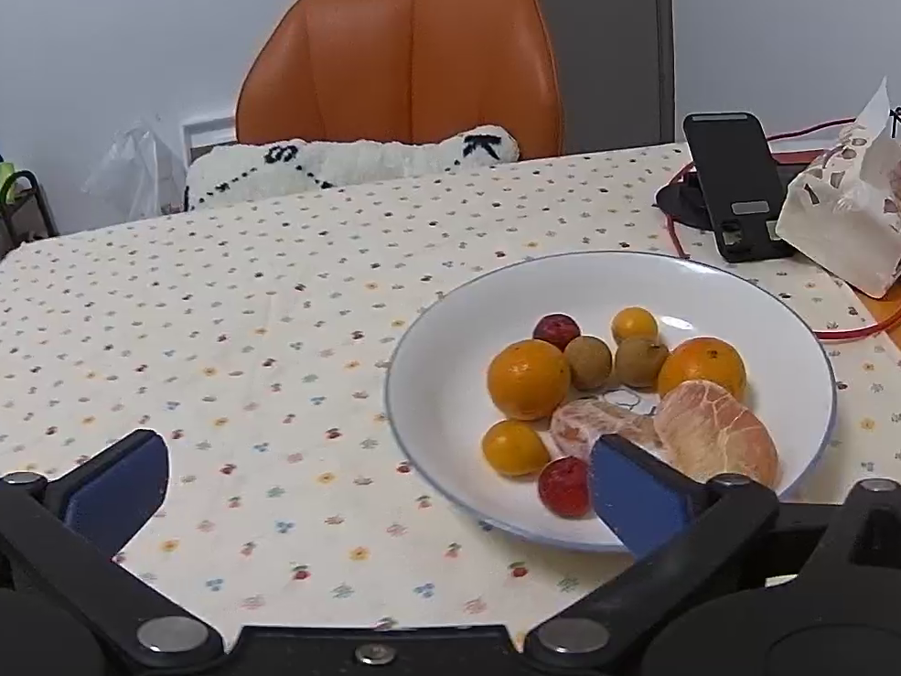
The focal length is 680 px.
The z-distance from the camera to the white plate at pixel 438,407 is 313 mm.
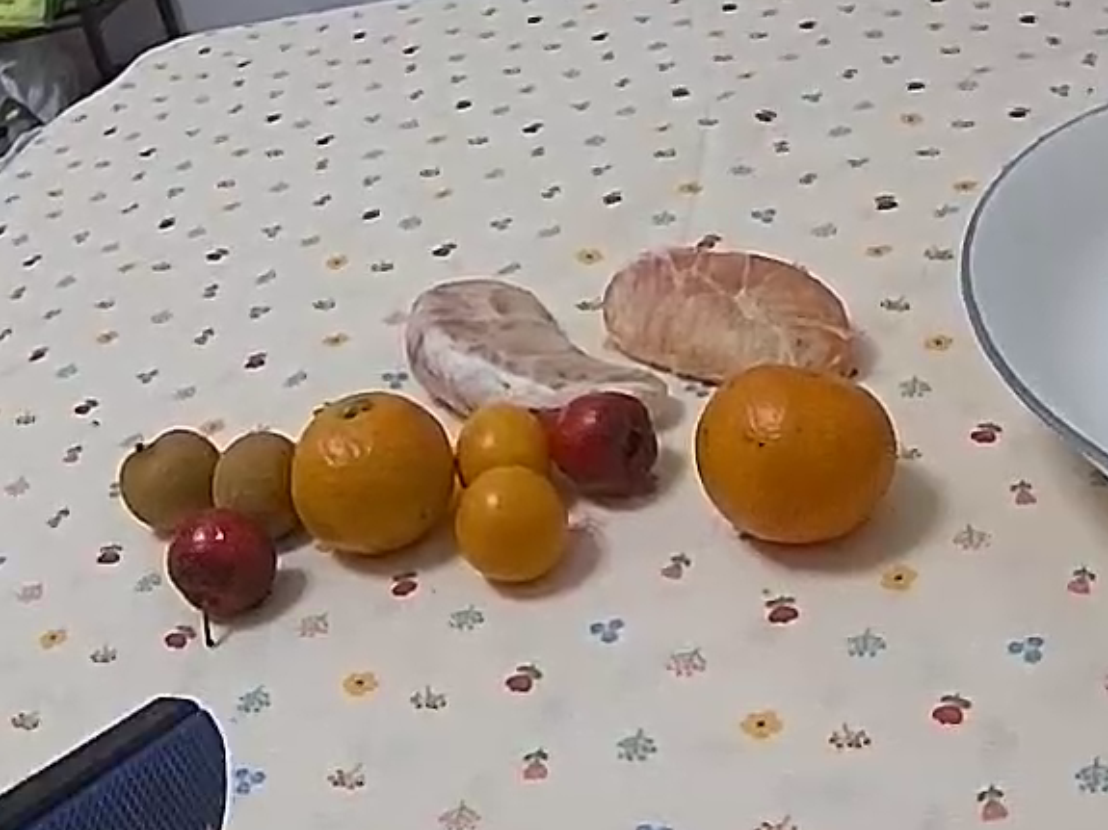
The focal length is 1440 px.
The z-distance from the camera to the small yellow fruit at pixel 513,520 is 311 mm.
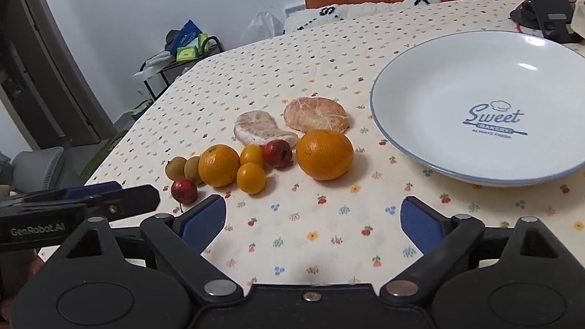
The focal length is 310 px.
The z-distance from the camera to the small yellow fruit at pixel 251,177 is 241 mm.
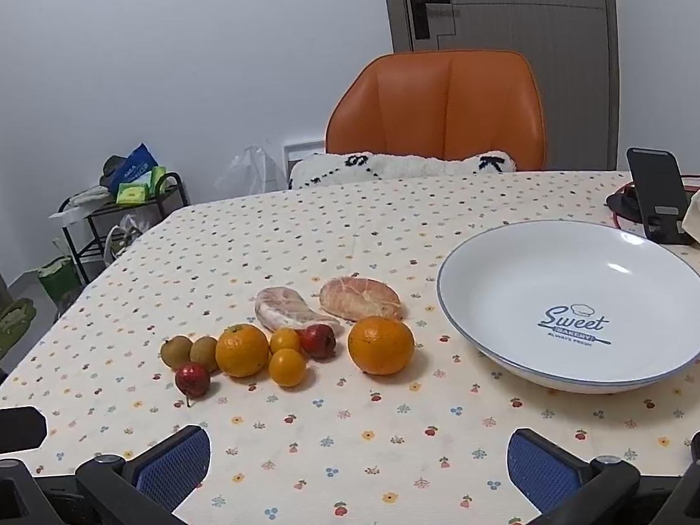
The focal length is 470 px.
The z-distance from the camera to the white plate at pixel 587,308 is 324 mm.
